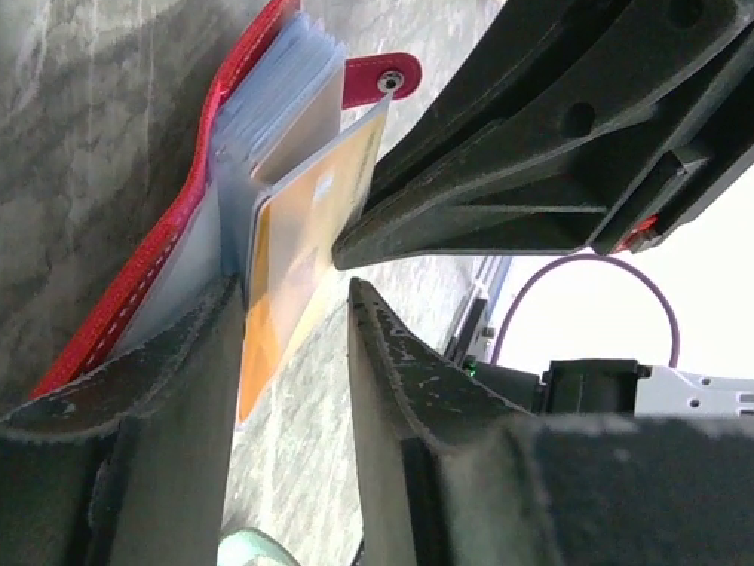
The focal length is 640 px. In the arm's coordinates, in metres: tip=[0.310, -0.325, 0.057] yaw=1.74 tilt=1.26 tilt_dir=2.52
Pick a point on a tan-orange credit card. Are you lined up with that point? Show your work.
Tan-orange credit card: pixel (297, 245)
Spot straight below the gripper: (270, 285)
Error right in the picture ≈ 0.012 m
Error up in the picture ≈ 0.008 m
Picture right, in the arm's axes = (cos(yaw), sin(yaw)) = (cos(1.74), sin(1.74)) = (-0.168, 0.986)
Picture up, in the arm's axes = (-sin(yaw), cos(yaw)) = (-0.986, -0.168)
Move = error right × picture right + error up × picture up = 0.012 × (-0.168, 0.986) + 0.008 × (-0.986, -0.168) = (-0.010, 0.010) m
Target = tip + move = (0.310, -0.325) + (-0.010, 0.010) = (0.300, -0.315) m
Distance to move = √((-0.010)² + 0.010²) = 0.014 m
Lined up (within 0.02 m)? 0.014 < 0.02, so yes
